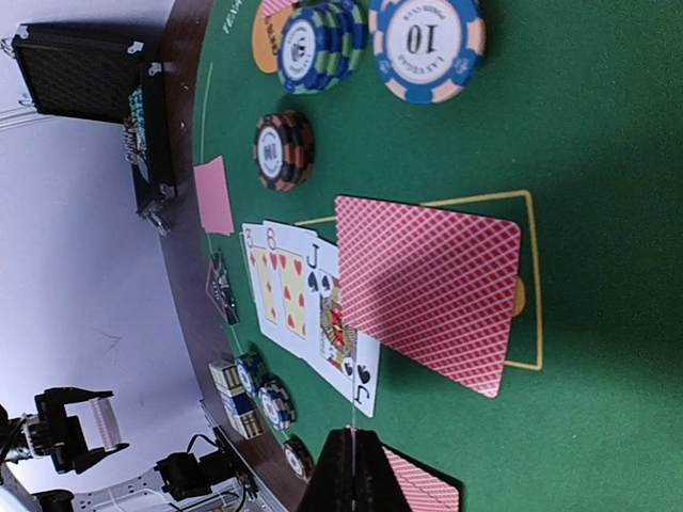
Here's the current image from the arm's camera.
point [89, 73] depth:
428 mm
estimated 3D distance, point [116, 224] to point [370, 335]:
714 mm
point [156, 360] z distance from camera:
724 mm
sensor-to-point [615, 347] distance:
77 mm
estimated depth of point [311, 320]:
207 mm
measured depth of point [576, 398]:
88 mm
